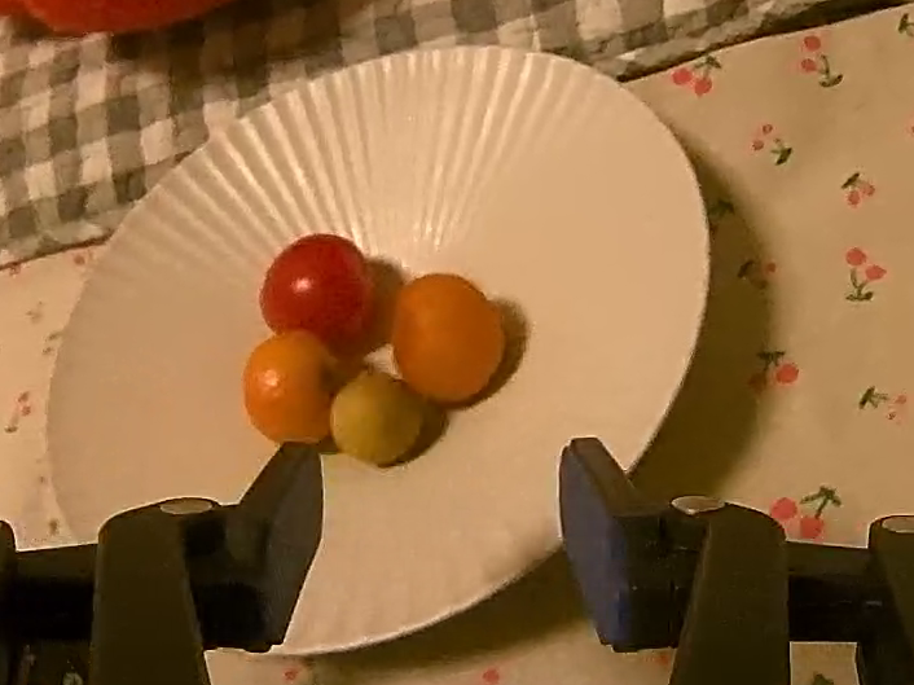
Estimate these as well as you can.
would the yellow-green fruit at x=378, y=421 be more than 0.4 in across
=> yes
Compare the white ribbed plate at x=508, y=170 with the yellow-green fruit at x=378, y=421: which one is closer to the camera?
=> The yellow-green fruit is in front.
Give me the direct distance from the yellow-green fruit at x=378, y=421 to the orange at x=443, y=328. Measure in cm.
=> It comes to 3.2 cm.
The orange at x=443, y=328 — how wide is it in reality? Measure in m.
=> Probably around 0.031 m.
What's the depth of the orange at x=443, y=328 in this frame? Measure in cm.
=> That's 26.6 cm.
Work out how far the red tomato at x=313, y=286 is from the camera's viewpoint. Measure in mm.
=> 297 mm, roughly.
